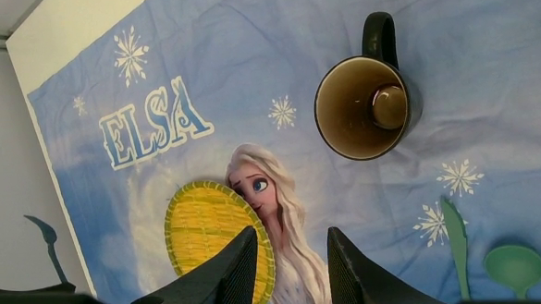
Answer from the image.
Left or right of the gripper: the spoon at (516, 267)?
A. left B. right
B. right
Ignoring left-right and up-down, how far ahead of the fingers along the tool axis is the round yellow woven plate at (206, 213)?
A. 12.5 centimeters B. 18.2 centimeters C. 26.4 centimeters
B. 18.2 centimeters
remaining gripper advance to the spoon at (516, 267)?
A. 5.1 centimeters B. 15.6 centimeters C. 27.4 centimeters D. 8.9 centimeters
A. 5.1 centimeters
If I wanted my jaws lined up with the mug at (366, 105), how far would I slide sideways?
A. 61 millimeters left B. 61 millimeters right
B. 61 millimeters right
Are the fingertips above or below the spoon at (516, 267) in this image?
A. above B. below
A. above
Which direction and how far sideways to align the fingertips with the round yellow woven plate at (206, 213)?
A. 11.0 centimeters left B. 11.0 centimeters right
A. 11.0 centimeters left
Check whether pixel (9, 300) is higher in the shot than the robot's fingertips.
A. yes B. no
B. no
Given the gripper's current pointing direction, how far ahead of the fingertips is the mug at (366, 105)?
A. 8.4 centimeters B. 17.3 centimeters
B. 17.3 centimeters
